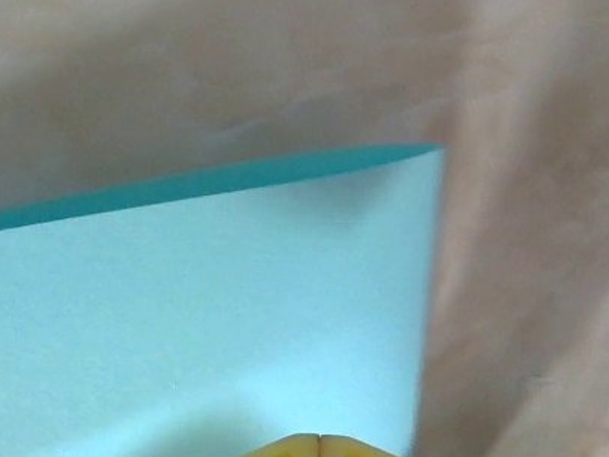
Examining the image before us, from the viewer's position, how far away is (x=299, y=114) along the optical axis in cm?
10.6

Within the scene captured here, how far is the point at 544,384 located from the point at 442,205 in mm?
88

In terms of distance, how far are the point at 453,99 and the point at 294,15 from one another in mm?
44

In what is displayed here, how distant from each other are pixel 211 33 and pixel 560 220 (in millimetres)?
116

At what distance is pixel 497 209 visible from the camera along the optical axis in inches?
5.77

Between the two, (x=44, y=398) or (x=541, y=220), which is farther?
(x=541, y=220)

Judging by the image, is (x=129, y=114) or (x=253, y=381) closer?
(x=129, y=114)

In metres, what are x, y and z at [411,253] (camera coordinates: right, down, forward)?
(0.023, 0.005, 0.127)

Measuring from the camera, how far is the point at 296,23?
3.97 inches

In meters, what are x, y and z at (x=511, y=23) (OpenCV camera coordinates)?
(0.046, -0.046, 0.131)

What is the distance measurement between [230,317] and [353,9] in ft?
0.194

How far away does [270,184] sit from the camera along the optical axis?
3.94 inches

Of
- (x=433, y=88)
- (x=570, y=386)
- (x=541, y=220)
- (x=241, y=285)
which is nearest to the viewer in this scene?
(x=241, y=285)

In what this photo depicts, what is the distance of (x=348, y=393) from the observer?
12.9 centimetres

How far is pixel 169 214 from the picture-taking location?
0.298 ft

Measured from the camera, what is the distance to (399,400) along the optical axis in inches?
5.56

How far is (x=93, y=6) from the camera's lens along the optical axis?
8.2cm

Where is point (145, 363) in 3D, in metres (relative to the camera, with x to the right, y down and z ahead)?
(-0.026, 0.022, 0.097)

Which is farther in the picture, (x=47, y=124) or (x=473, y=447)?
(x=473, y=447)

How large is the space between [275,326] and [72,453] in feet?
0.133

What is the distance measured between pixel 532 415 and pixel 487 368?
3.8 cm

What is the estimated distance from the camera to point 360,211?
0.114 meters

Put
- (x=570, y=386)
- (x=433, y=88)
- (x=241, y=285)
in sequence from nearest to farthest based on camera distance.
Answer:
(x=241, y=285) < (x=433, y=88) < (x=570, y=386)
